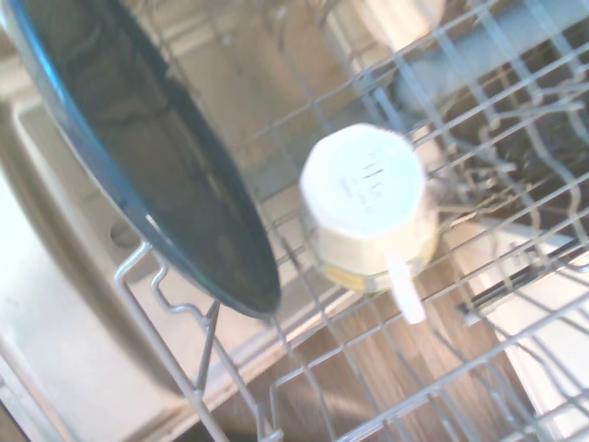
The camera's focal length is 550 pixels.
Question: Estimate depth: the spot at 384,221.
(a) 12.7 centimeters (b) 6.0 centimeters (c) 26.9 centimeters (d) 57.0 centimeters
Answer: c

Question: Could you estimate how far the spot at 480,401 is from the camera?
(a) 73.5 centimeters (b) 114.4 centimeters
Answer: b

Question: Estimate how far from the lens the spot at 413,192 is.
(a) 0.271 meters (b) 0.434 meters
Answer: a

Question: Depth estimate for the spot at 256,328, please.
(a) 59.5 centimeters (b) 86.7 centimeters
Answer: a

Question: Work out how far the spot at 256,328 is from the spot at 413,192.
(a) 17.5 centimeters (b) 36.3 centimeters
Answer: b

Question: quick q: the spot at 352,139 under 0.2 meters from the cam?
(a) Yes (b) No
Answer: b

